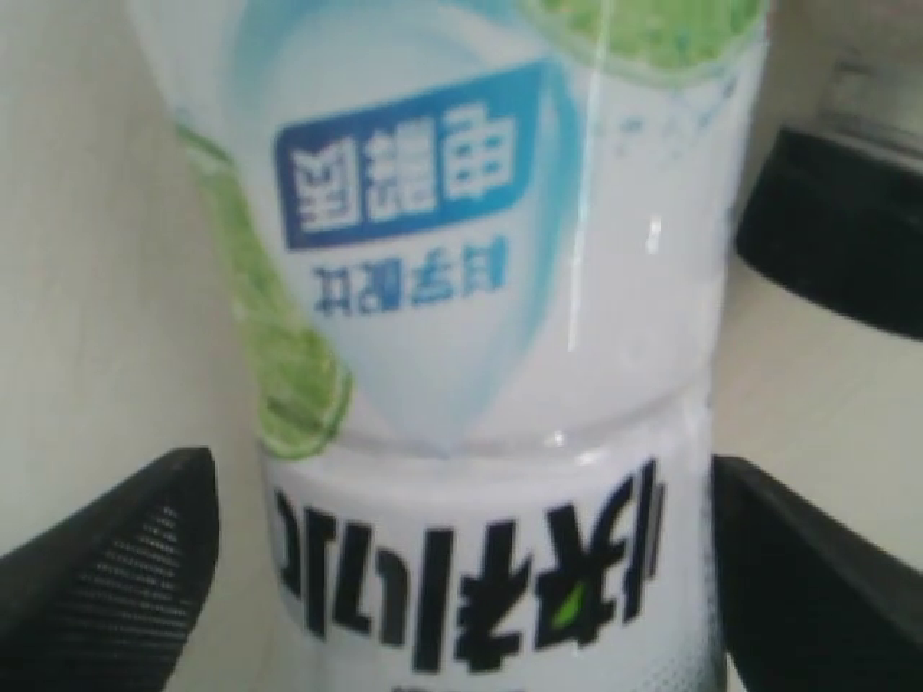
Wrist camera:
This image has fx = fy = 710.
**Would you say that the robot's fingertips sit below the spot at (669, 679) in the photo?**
No

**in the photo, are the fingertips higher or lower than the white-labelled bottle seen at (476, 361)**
Lower

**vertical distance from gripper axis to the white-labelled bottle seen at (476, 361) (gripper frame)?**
Up by 4.7 cm

